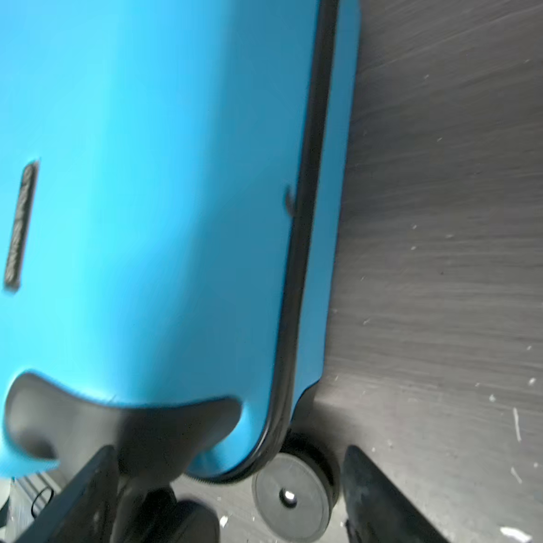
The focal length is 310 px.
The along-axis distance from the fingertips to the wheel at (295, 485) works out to 9 centimetres.
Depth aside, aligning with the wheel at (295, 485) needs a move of 5 centimetres to the right and 15 centimetres down.
